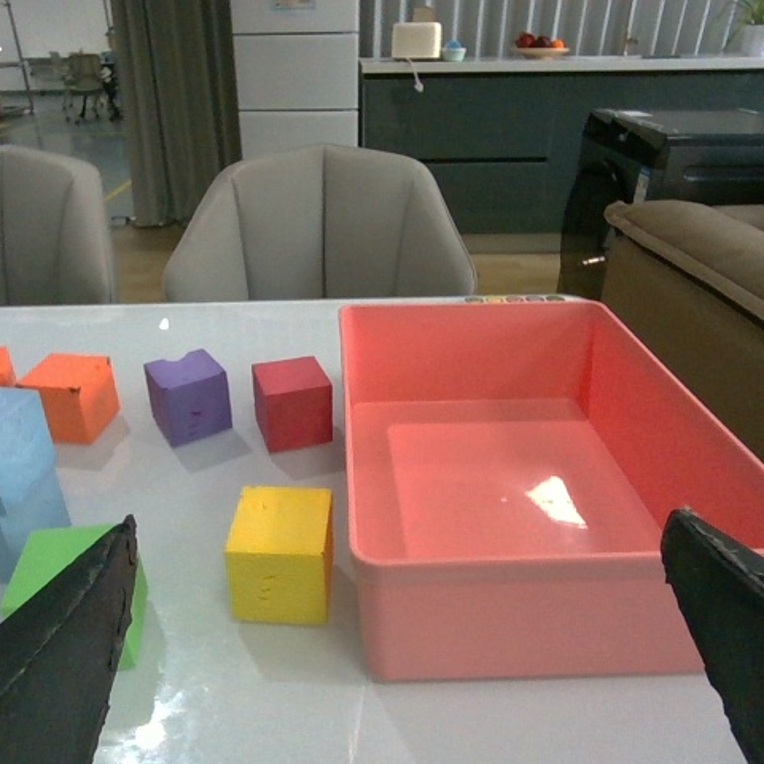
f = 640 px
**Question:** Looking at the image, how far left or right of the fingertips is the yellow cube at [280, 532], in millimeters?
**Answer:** Should be 35 mm left.

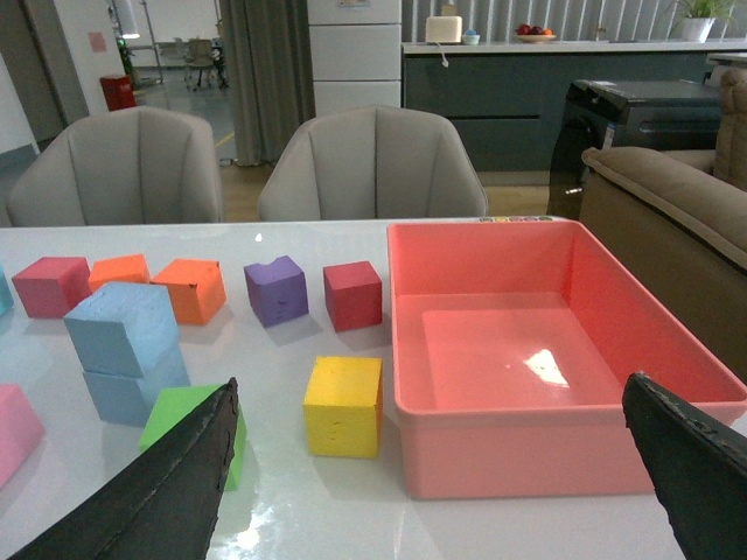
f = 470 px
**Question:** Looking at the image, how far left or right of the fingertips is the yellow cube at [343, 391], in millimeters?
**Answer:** Should be 35 mm left.

